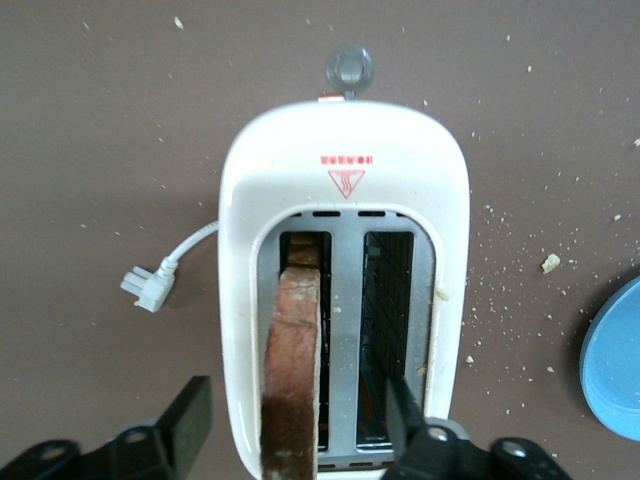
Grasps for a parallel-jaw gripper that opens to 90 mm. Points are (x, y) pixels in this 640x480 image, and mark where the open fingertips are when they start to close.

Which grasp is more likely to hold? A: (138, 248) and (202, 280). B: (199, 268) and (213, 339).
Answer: A

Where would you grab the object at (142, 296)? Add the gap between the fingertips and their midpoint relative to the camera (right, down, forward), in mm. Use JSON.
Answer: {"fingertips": [[153, 254], [191, 277]], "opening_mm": 38, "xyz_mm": [-133, 19, 341]}

